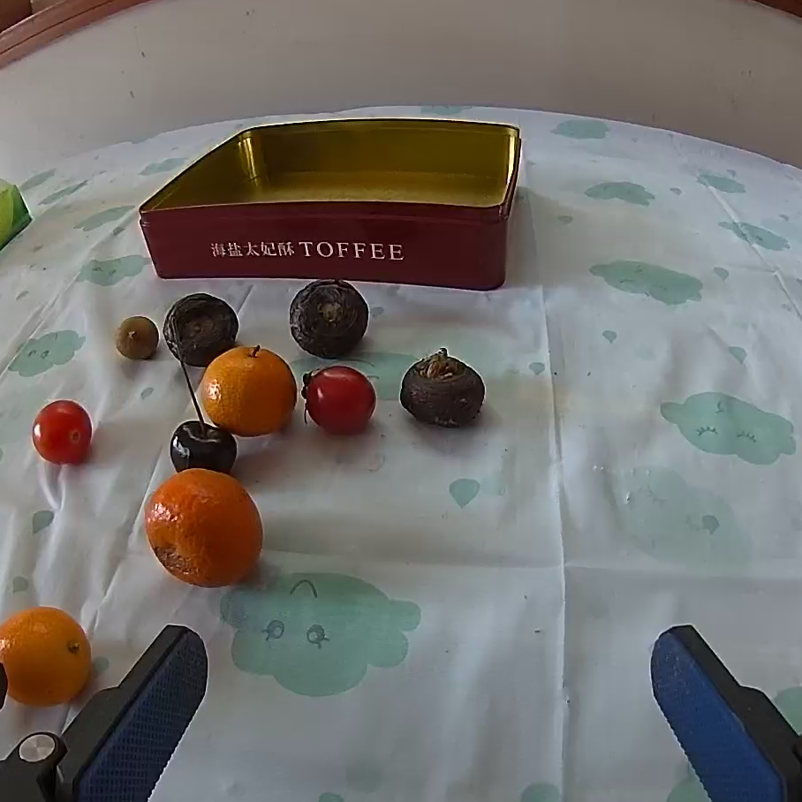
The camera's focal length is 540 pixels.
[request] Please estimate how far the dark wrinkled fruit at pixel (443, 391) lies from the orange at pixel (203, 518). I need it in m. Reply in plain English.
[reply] The segment joining the dark wrinkled fruit at pixel (443, 391) and the orange at pixel (203, 518) has a length of 0.106 meters.
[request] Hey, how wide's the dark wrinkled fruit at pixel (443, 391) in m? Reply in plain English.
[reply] The width of the dark wrinkled fruit at pixel (443, 391) is 0.035 meters.
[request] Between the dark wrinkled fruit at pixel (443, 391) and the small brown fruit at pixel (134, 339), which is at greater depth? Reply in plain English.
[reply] Of the dark wrinkled fruit at pixel (443, 391) and the small brown fruit at pixel (134, 339), the more distant from the viewpoint is the small brown fruit.
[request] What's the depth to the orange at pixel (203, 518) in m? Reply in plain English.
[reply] The camera's distance to the orange at pixel (203, 518) comes out to 0.160 meters.
